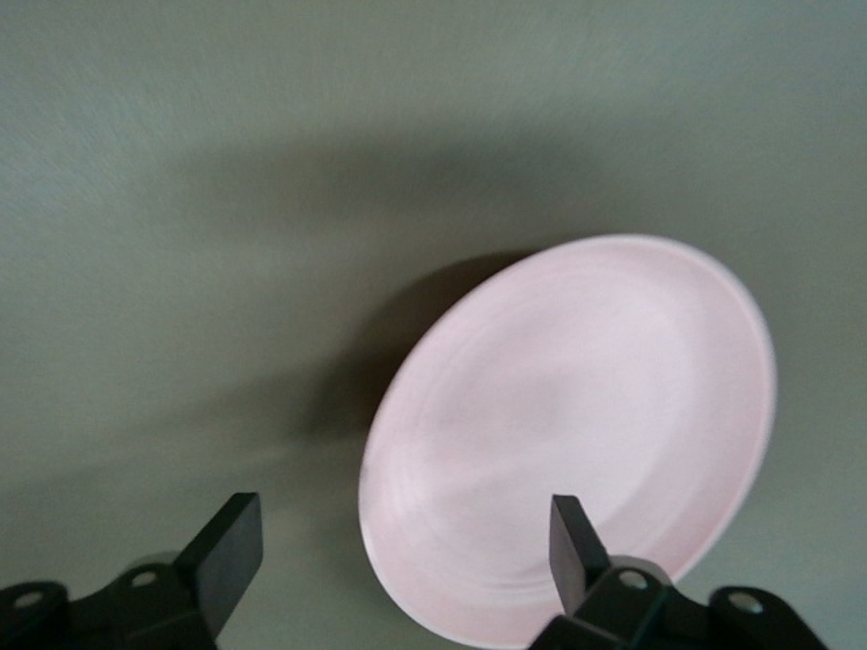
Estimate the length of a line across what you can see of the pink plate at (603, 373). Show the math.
Actual size ≈ 20.0 cm
Edges: (362, 525), (770, 343)
Size in pixels = √((770 − 362)² + (525 − 343)²) = 447 px
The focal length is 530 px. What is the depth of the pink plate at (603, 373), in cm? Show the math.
Depth = focal length × actual size / size in pixels = 530 × 20.0 / 447 = 23.7 cm
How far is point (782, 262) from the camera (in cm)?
27.0
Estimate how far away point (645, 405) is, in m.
0.262
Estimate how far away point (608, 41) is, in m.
0.211
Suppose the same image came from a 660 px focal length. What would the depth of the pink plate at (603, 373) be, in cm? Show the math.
Depth = focal length × actual size / size in pixels = 660 × 20.0 / 447 = 29.5 cm
